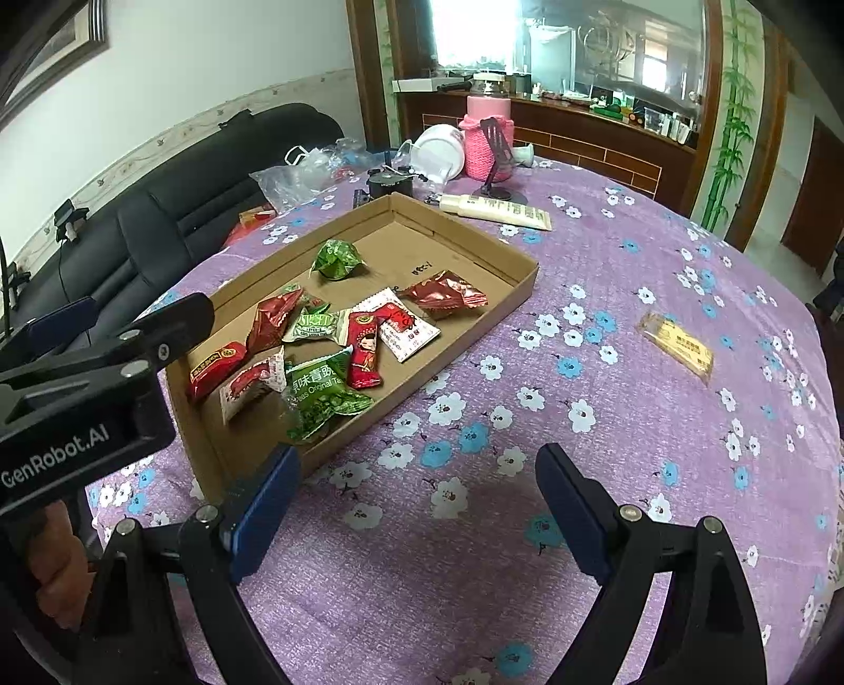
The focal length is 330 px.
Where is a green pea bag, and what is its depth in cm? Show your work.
Pixel: (323, 395)
Edges: (308, 361), (330, 417)
Apparent span = √((330 - 308)² + (417 - 361)²) = 60 px
Actual span ≈ 3.9 cm
Distance = focal length × actual span / apparent span = 330 × 3.9 / 60 = 21.4 cm
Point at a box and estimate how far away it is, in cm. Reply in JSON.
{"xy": [405, 241], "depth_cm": 33.8}
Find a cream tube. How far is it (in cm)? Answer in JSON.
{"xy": [467, 205], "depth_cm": 36.8}
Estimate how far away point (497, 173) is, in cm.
43.8
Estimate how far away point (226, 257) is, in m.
0.37
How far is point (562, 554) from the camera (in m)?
0.15
